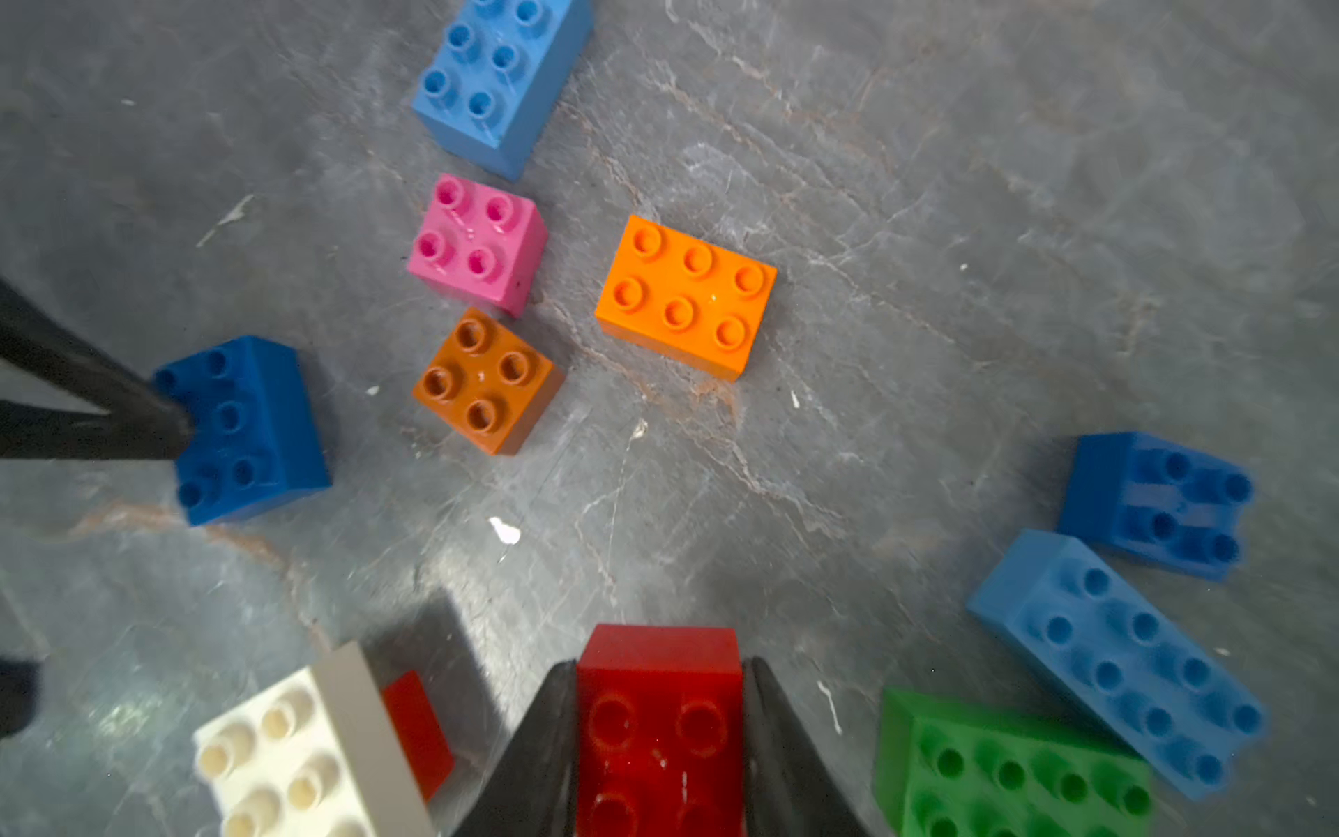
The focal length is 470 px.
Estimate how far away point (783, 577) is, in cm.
15.2
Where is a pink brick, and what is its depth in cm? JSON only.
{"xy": [473, 243], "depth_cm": 14.5}
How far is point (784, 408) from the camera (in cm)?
15.7
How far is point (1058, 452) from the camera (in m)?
0.153
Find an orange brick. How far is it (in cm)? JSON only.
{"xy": [685, 293], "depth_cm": 14.2}
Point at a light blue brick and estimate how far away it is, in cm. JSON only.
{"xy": [500, 72], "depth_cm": 14.6}
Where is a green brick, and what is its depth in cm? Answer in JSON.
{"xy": [1006, 768], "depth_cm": 12.7}
